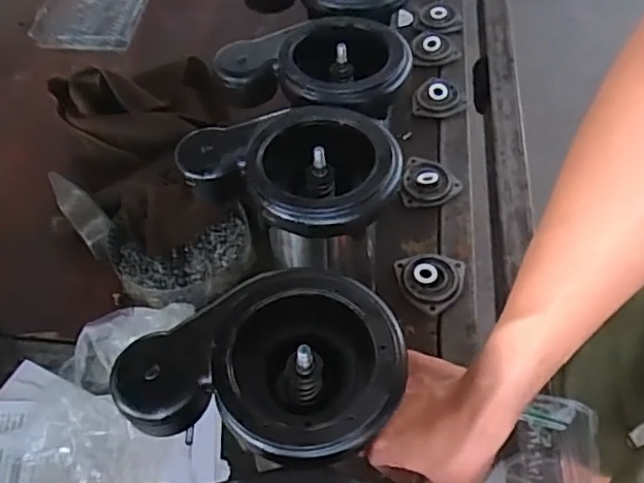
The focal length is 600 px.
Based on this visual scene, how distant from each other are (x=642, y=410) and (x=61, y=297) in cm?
55.4

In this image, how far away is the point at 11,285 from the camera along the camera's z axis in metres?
0.614

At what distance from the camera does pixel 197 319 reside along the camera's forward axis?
37.4 centimetres

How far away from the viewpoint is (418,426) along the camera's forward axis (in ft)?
1.348

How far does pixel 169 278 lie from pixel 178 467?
0.191m

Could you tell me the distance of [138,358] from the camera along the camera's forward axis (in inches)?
14.16

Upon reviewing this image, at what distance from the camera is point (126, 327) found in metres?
0.549

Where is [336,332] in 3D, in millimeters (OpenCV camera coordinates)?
(10, 61, 400)

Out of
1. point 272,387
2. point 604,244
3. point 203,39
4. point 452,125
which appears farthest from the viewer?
point 203,39

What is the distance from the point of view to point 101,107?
71.1 centimetres

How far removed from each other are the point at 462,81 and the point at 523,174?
0.564ft

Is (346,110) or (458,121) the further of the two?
(458,121)

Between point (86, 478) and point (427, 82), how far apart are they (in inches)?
23.10

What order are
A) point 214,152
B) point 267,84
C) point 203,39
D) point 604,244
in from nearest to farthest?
point 604,244 → point 214,152 → point 267,84 → point 203,39

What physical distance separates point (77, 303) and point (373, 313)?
1.180 feet

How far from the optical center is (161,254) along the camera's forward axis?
0.612 m

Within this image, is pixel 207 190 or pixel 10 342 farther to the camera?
pixel 10 342

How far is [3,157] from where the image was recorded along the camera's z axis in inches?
28.72

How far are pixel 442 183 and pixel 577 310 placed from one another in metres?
0.351

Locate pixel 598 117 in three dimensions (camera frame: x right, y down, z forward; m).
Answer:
(0.134, -0.060, 0.291)

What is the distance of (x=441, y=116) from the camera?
74.5 centimetres

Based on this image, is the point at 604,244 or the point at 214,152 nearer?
the point at 604,244

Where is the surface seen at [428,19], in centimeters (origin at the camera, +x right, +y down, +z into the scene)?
(15.2, -31.7, 85.8)
